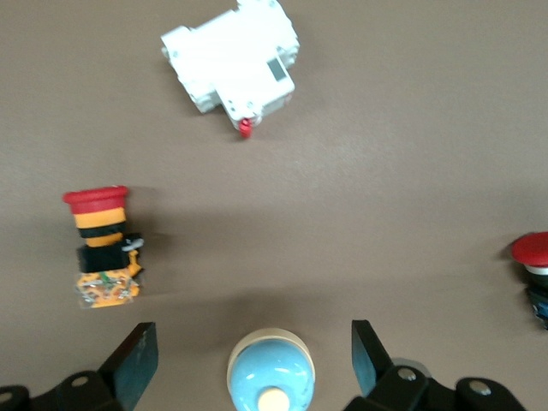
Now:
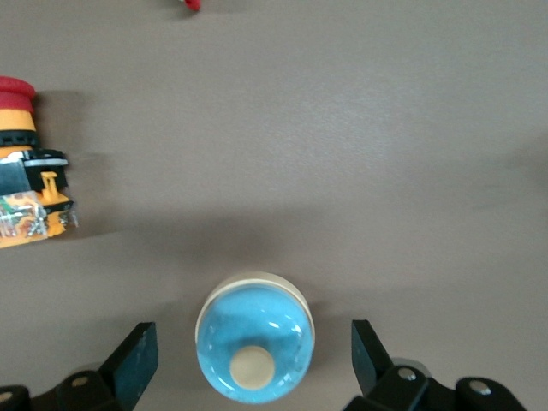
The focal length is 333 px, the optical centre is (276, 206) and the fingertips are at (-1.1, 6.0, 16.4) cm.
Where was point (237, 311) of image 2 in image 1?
[259, 359]
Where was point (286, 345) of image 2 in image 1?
[295, 386]
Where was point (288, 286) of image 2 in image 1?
[297, 340]
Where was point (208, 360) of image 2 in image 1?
[239, 396]
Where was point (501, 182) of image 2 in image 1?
[457, 273]
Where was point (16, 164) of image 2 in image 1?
[116, 249]
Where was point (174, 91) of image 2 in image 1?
[224, 192]
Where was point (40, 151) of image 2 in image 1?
[129, 236]
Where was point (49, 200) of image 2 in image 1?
[133, 272]
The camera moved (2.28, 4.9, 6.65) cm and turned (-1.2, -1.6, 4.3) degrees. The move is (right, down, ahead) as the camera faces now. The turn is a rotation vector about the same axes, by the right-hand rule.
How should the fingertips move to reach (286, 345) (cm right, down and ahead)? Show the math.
Match in image 1: (295, 386)
Lens distortion: small
Corrected for the turn = (295, 386) rotated by (1.2, 1.6, -4.3) degrees = (317, 375)
Shift in x = 317 - 286 = 31 px
Pixels from centre = 317 - 276 = 41 px
Depth = (focal length * move right - pixels from centre * move ahead) / shift = (333 * 2.28 - 41 * 6.65) / 31 = (759.24 - 272.65) / 31 = 486.59 / 31 = 15.7 cm
Right of the camera = (x - centre x) * depth / focal length = (286 - 276) * 15.7 / 333 = 0.5 cm
Down from the camera = (y - centre y) * depth / focal length = (345 - 206) * 15.7 / 333 = 6.6 cm
From the fingertips = (right, down, depth) - fingertips = (0.5, 6.6, 15.7) - (-1.1, 6.0, 16.4) = (1.6, 0.6, -0.7) cm
Is that point where the fingertips would close? yes
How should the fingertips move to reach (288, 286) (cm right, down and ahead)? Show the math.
Match in image 1: (297, 340)
Lens distortion: small
Corrected for the turn = (297, 340) rotated by (1.2, 1.6, -4.3) degrees = (316, 330)
Shift in y = 330 - 286 = 44 px
Pixels from centre = 330 - 206 = 124 px
Depth = (focal length * move down - pixels from centre * move ahead) / shift = (333 * 4.9 - 124 * 6.65) / 44 = (1631.7 - 824.6) / 44 = 807.1 / 44 = 18.3 cm
Right of the camera = (x - centre x) * depth / focal length = (288 - 276) * 18.3 / 333 = 0.7 cm
Down from the camera = (y - centre y) * depth / focal length = (286 - 206) * 18.3 / 333 = 4.4 cm
From the fingertips = (right, down, depth) - fingertips = (0.7, 4.4, 18.3) - (-1.1, 6.0, 16.4) = (1.8, -1.6, 1.9) cm
Is that point where the fingertips would close? no
